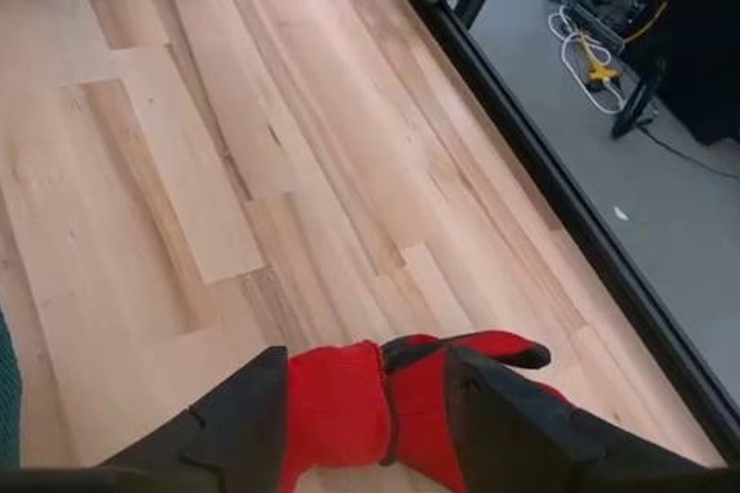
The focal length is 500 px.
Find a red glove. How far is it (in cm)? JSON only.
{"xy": [346, 433], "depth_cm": 25.1}
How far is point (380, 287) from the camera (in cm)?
34.4
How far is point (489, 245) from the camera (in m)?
0.39
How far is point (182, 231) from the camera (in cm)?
32.4
